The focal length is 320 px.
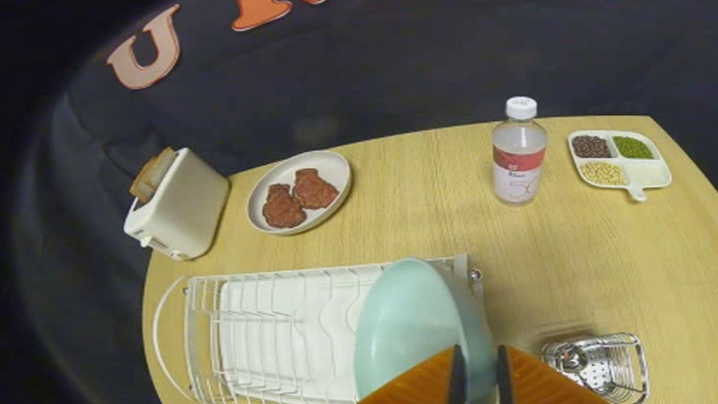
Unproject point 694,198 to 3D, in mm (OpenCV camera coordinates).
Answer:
(466, -29, 270)

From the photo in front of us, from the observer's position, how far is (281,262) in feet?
1.54

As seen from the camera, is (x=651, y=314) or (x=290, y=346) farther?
(x=290, y=346)

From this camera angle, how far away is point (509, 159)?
30.9cm

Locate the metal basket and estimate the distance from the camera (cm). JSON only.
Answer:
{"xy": [610, 357], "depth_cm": 21.9}

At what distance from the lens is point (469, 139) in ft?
1.58

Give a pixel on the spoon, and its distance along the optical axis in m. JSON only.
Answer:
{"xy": [572, 359], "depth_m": 0.227}

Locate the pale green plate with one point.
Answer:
(416, 330)

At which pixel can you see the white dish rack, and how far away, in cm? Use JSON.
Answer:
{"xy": [266, 343], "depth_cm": 39.2}

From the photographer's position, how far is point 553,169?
393mm

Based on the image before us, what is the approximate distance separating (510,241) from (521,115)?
0.18m

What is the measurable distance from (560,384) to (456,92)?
19.73 inches

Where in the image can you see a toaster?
(179, 203)

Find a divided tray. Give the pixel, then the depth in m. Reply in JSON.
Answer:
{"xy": [619, 159], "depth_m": 0.342}

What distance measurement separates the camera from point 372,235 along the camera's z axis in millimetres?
438

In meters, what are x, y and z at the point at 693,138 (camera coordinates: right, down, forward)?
(0.652, -0.197, 0.377)

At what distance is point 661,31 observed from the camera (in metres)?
0.27

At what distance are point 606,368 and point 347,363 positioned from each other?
298mm

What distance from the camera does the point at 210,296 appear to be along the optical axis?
482 mm

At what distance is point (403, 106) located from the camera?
0.52 m

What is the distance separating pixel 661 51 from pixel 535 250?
462 millimetres

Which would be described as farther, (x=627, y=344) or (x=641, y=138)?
(x=641, y=138)
